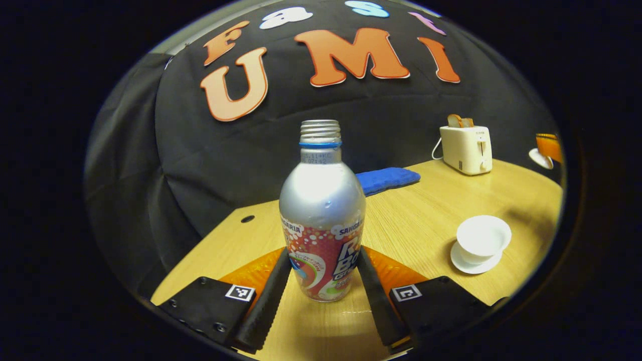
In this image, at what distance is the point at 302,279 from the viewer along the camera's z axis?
10.9 centimetres

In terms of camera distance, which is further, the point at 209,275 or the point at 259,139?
the point at 259,139

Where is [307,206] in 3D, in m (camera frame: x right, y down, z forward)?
(-0.007, 0.013, 0.079)

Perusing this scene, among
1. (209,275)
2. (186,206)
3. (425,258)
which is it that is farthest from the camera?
(186,206)

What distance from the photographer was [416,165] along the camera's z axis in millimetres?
552

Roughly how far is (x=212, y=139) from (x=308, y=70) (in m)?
0.457

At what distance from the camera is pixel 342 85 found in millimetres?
451

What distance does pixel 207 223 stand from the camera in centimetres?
64.0

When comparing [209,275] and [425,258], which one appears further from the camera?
[209,275]

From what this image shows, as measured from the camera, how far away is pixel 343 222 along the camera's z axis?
0.267ft

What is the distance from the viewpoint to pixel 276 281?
0.270ft

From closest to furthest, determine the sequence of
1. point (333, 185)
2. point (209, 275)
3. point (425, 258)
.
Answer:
1. point (333, 185)
2. point (425, 258)
3. point (209, 275)

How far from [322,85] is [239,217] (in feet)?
1.979

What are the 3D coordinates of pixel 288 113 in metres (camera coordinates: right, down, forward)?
(-0.108, -0.270, 0.481)

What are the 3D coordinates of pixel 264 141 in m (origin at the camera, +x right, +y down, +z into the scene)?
(-0.195, -0.167, 0.515)

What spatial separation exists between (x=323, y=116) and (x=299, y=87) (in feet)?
0.473

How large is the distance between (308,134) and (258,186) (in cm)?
55.0

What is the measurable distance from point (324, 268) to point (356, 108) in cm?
54.6

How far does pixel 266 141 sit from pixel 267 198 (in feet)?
0.821

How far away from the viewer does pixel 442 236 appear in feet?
0.631

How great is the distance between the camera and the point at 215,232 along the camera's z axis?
0.445 meters

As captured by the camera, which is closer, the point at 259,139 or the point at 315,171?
the point at 315,171

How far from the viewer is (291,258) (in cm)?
10.7
